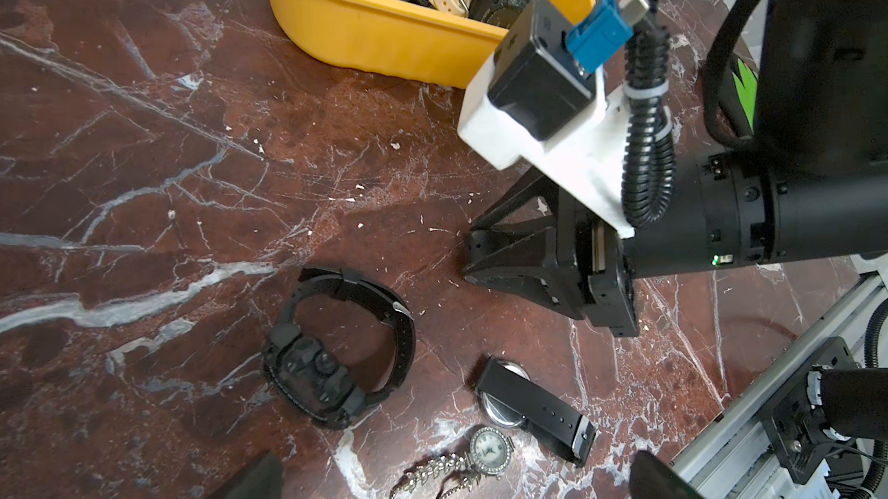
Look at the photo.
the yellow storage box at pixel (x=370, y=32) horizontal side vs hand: left
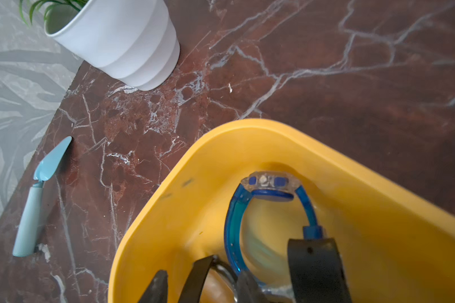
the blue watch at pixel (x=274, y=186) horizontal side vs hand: right
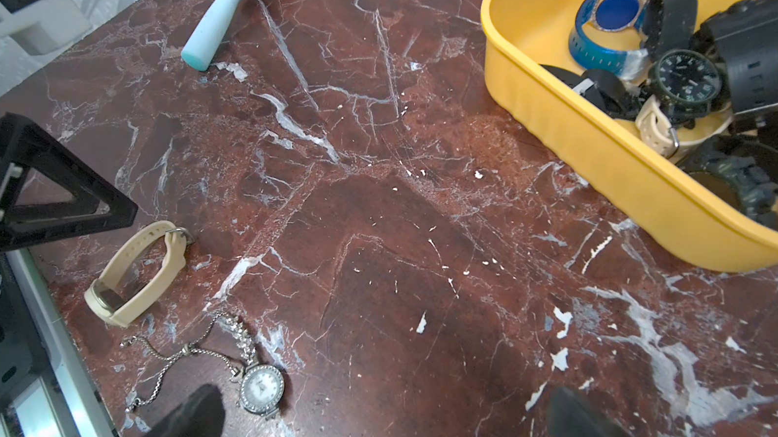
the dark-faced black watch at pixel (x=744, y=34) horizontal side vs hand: right
